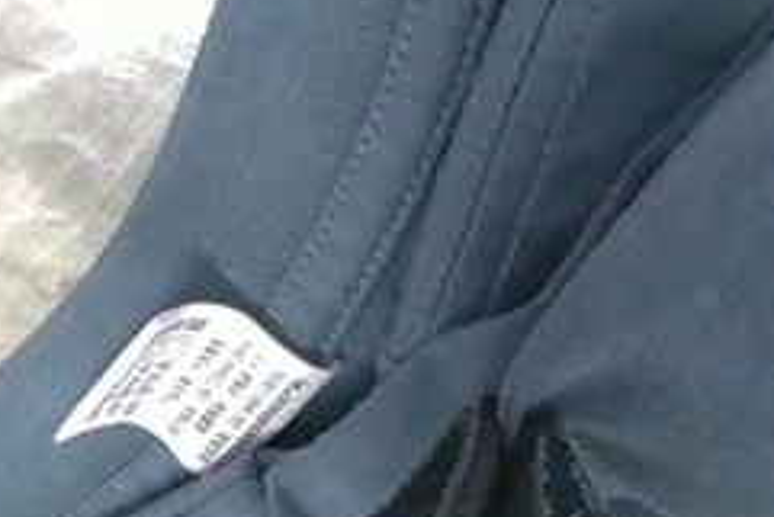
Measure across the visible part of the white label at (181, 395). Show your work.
True size ≈ 2.2 cm
Endpoints: (122, 347), (249, 450)
Size in pixels = √((249 − 122)² + (450 − 347)²) = 164 px
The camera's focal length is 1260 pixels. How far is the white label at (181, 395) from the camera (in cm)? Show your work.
Depth = focal length × true size ÷ size in pixels = 1260 × 2.2 ÷ 164 = 16.9 cm
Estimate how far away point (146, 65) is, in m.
0.151
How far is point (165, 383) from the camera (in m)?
0.165
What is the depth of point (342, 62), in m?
0.149
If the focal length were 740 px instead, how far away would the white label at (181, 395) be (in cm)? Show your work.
Depth = focal length × true size ÷ size in pixels = 740 × 2.2 ÷ 164 = 9.9 cm
